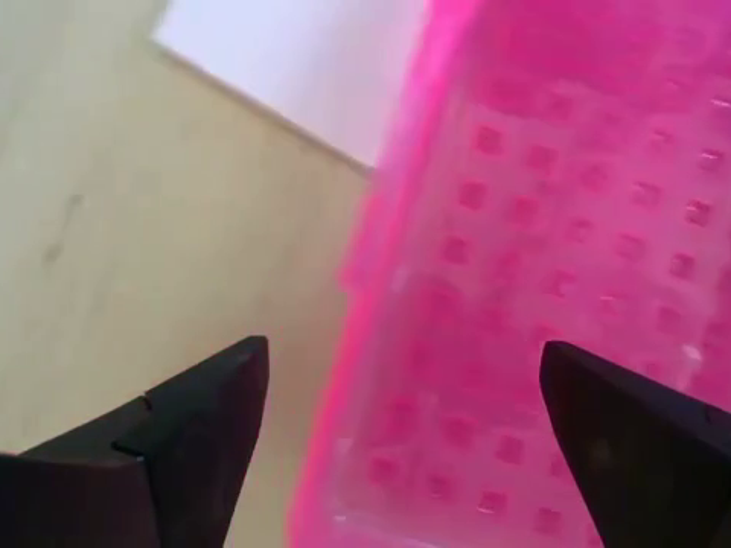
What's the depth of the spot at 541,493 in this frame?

14.3 cm

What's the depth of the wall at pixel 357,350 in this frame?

14.4 cm

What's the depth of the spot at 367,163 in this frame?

14.6 cm

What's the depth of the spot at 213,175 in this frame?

14.6 cm

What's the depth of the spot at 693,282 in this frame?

14.9 cm

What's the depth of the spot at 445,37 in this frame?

14.6 cm

